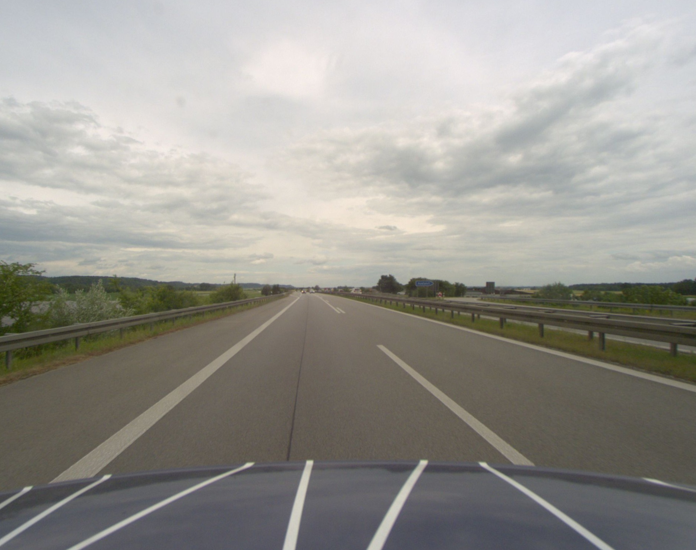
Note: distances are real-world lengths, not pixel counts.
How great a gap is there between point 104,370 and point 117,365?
43cm

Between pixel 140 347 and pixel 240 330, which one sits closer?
pixel 140 347

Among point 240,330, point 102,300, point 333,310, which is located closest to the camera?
point 240,330

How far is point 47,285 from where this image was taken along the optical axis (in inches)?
437

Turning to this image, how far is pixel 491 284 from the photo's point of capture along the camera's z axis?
69.2 metres

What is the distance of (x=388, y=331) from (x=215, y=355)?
6.89m

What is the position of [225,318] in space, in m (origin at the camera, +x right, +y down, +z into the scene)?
(-7.10, 2.50, 18.55)

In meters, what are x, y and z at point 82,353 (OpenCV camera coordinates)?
(-6.93, 2.05, 7.96)

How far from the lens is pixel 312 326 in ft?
47.5

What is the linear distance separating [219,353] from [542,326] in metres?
8.53

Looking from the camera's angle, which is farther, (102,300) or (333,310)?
(333,310)

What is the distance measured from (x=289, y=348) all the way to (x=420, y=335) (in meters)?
4.83

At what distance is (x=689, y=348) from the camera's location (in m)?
6.13

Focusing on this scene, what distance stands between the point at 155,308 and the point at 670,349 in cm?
2120

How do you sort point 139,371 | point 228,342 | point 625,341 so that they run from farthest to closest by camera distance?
1. point 228,342
2. point 625,341
3. point 139,371

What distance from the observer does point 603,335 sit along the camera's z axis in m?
7.69

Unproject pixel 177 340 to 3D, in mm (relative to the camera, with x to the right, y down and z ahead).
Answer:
(-5749, 2188, 10623)

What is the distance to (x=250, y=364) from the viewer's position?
7178 millimetres

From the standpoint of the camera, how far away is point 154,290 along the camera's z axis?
21.1m

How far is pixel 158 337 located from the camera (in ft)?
35.1

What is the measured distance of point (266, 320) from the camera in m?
17.1

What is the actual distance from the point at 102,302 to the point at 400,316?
15128 mm
